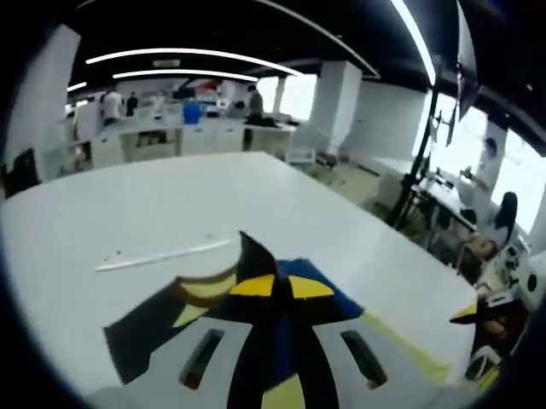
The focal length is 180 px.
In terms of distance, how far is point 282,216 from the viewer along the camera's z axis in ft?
1.505

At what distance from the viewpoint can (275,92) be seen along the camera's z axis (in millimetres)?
5258

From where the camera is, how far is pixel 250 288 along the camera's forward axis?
90 mm

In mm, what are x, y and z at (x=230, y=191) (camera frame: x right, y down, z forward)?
(-146, -28, 526)

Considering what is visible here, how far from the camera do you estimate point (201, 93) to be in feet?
15.677

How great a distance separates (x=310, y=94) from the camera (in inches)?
175.28

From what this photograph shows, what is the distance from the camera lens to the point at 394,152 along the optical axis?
11.722ft

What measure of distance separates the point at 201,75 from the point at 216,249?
6.465 m

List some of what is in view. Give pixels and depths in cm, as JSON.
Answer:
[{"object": "thin white strip", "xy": [162, 256], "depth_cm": 26.3}]

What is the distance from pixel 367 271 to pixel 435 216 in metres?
1.598

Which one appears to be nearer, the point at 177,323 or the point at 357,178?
the point at 177,323

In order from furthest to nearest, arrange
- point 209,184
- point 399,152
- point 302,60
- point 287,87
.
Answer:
1. point 287,87
2. point 302,60
3. point 399,152
4. point 209,184

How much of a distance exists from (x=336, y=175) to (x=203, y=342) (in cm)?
358.2

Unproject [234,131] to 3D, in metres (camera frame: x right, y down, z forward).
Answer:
(-0.579, -0.873, 2.139)

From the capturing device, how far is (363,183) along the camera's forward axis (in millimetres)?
3302

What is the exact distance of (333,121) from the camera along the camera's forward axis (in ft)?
12.105

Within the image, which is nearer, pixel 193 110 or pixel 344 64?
pixel 193 110

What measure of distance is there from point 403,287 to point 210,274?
0.375 m
